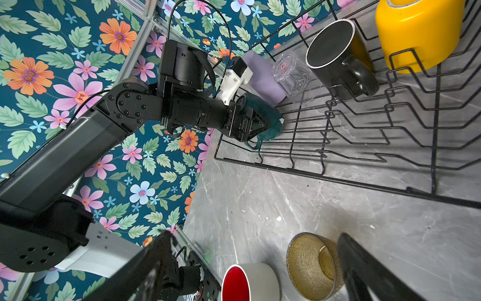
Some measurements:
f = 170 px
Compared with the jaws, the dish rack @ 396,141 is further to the right in the image.
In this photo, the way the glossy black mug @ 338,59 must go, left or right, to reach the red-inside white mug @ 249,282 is left.
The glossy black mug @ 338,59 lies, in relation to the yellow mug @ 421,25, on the left side of it in the image.
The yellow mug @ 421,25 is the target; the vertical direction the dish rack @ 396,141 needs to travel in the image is up.
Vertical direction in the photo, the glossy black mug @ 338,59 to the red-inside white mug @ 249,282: down.
